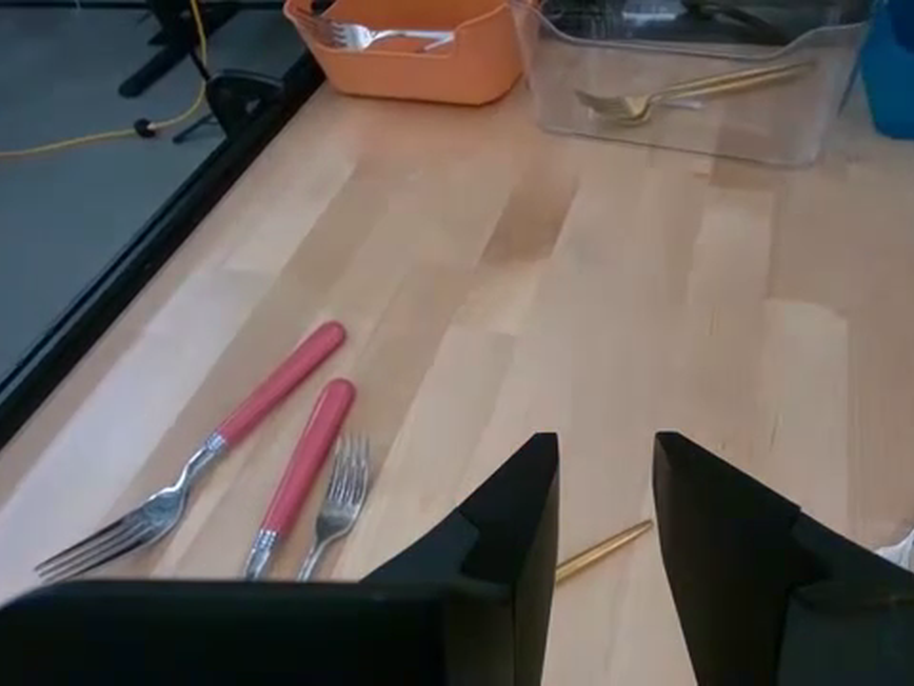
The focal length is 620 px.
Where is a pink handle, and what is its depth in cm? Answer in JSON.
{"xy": [322, 342], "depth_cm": 38.6}
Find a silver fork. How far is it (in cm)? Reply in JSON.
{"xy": [347, 479], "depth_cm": 33.1}
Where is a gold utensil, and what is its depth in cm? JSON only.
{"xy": [627, 107], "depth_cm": 46.9}
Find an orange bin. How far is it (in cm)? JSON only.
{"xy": [461, 75], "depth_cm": 51.0}
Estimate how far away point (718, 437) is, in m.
0.322
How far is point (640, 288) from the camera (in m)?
0.391
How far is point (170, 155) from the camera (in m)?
2.169
